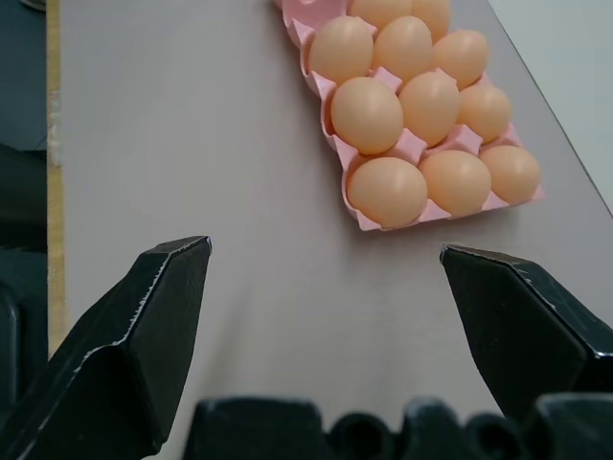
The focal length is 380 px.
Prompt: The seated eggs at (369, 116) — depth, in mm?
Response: 210

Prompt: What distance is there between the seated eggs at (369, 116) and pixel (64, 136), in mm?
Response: 181

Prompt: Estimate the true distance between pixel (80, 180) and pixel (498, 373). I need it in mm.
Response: 226

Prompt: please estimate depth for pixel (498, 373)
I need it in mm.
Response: 77

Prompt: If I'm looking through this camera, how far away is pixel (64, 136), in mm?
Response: 225

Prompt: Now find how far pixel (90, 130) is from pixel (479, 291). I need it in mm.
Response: 238

